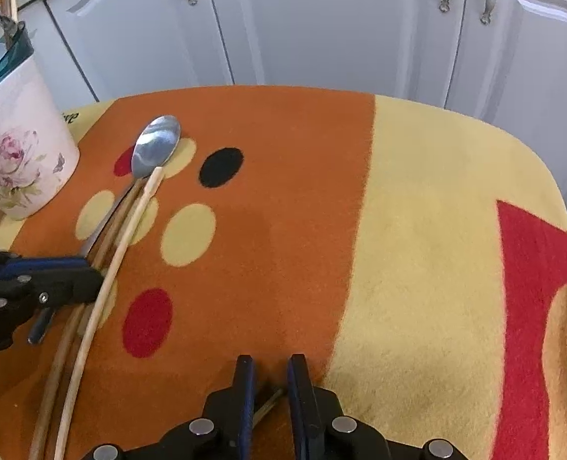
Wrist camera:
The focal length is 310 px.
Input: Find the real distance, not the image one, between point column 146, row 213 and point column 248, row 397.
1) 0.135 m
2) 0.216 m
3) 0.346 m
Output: 1)
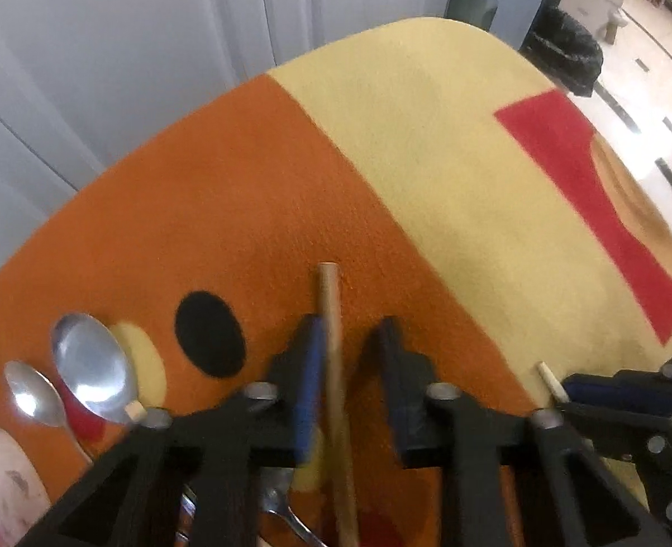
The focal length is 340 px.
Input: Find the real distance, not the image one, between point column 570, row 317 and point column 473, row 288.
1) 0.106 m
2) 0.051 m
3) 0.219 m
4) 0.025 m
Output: 2)
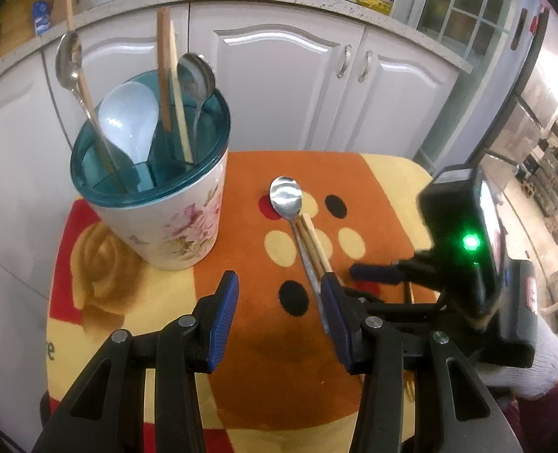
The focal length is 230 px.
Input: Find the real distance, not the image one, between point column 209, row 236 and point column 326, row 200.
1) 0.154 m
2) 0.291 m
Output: 1)
